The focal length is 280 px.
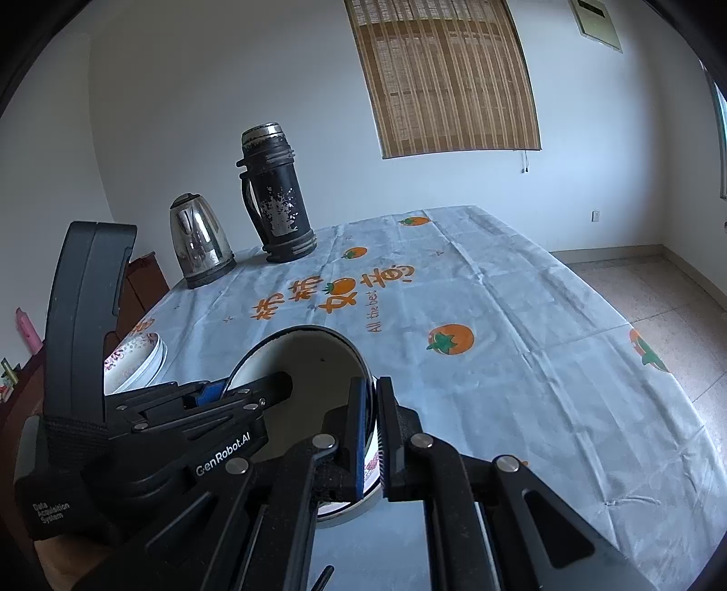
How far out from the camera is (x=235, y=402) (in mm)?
123

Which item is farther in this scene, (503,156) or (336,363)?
(503,156)

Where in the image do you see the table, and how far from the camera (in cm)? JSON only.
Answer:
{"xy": [500, 341], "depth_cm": 28.5}

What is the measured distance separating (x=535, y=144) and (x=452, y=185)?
75.4 centimetres

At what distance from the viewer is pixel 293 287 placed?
1.661 ft

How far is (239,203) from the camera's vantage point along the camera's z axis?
1.80 meters

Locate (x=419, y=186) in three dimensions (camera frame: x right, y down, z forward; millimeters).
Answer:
(359, -859, 1736)

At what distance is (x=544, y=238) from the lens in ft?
6.08

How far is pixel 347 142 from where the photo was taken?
62.39 inches

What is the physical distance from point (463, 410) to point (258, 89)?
2107 millimetres

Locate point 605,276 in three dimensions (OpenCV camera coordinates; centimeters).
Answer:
(197.8, -30.0, 166.9)

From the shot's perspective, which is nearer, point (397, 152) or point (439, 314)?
point (439, 314)

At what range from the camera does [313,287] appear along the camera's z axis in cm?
48.6

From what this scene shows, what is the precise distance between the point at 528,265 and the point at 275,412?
1.423 ft

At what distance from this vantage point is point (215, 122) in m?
1.44

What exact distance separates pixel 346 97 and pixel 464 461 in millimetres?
1963

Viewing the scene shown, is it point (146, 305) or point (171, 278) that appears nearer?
point (146, 305)

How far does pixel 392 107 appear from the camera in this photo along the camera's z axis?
1463 millimetres
